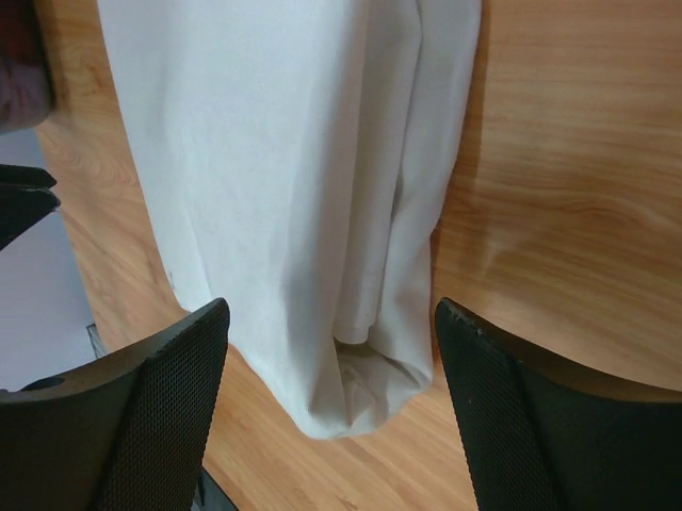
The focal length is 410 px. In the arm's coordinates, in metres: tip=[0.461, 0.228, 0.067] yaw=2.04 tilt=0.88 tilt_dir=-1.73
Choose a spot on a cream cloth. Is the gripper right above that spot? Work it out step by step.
Cream cloth: pixel (294, 127)
Where the gripper would land: (333, 310)
Error right in the image: about -0.020 m
Error up in the image: about 0.062 m
Image right, in the arm's axes = (cos(yaw), sin(yaw)) = (cos(2.04), sin(2.04)) = (-0.452, 0.892)
Image up, in the arm's axes = (-sin(yaw), cos(yaw)) = (-0.892, -0.452)
Move = error right * image right + error up * image up = -0.020 * (-0.452, 0.892) + 0.062 * (-0.892, -0.452) = (-0.046, -0.046) m
Goal = tip + move = (0.461, 0.228) + (-0.046, -0.046) = (0.415, 0.182) m
Distance to move = sqrt((-0.046)^2 + (-0.046)^2) = 0.065 m
Lined up (within 0.02 m)? 0.065 >= 0.02, so no
